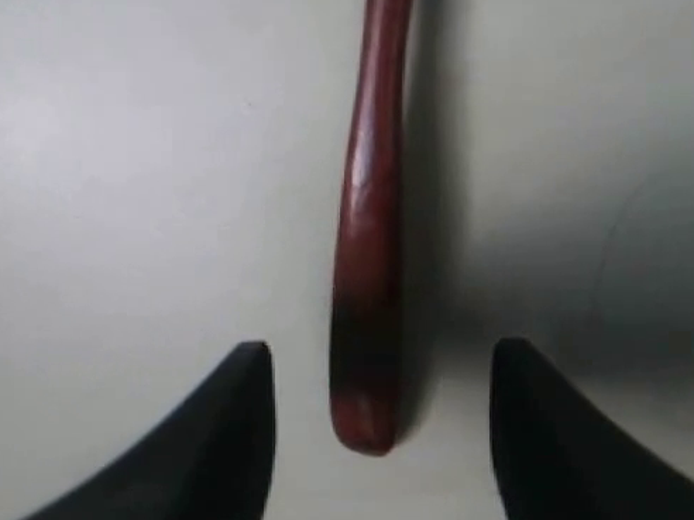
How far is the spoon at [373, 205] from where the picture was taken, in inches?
Close to 4.7 in.
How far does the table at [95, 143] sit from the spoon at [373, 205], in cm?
Looks like 5.9 cm.
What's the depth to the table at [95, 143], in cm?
It's roughly 13.8 cm from the lens.
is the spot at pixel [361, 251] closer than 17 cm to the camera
Yes.
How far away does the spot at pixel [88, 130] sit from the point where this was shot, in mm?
Looks like 138 mm.
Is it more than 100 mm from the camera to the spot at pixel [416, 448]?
Yes.
